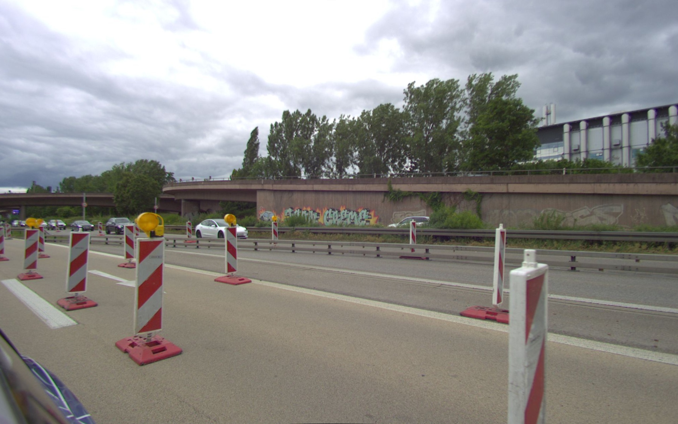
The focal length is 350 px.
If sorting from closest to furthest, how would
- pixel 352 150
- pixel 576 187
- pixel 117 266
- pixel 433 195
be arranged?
pixel 117 266 < pixel 576 187 < pixel 433 195 < pixel 352 150

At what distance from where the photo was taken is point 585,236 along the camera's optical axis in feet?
42.0

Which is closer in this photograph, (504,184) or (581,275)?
(581,275)

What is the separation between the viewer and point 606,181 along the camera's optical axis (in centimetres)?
2175

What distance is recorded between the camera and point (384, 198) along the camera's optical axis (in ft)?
108

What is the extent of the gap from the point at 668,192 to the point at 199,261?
82.2ft

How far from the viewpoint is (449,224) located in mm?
16140

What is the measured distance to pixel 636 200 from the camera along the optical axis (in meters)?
21.2

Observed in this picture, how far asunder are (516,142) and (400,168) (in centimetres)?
2034

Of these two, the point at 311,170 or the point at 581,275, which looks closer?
the point at 581,275

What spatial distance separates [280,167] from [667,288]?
71.5 meters

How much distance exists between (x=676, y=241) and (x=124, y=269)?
17.2m

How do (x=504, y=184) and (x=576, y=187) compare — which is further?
(x=504, y=184)

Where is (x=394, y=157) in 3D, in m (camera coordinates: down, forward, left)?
(-8.73, 59.38, -10.32)

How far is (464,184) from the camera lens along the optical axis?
90.8 feet

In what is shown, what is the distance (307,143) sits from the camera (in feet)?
218

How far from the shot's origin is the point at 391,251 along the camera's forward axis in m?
15.0

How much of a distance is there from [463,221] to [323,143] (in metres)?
44.9

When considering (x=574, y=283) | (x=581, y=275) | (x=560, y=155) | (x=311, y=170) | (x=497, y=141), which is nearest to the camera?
(x=574, y=283)

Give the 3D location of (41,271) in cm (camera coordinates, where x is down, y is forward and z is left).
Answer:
(178, 1057, 878)

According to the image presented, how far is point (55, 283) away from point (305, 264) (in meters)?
6.43

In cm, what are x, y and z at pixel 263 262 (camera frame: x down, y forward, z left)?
(171, 1204, 241)

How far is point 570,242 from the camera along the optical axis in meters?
13.5
